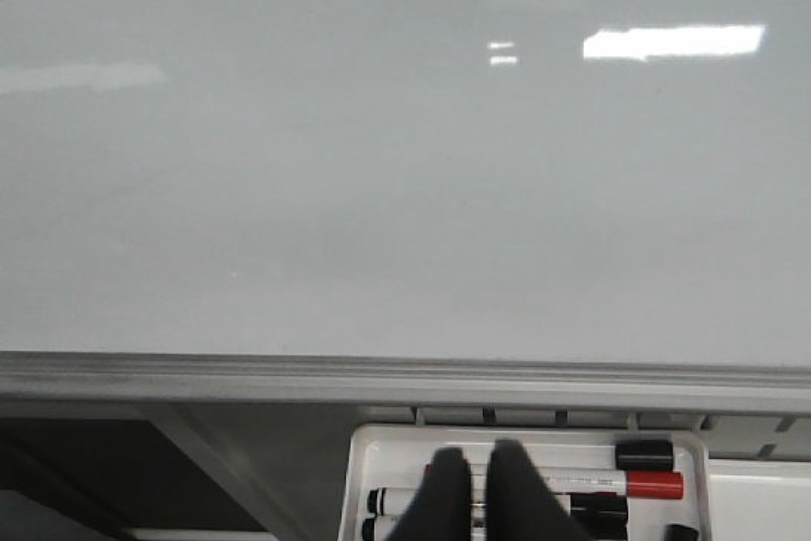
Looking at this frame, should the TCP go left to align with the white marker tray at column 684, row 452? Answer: No
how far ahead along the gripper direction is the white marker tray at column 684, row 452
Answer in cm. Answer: 25.2cm.
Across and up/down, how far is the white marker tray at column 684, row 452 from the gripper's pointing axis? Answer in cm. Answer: Right: 11.6cm / down: 15.2cm.
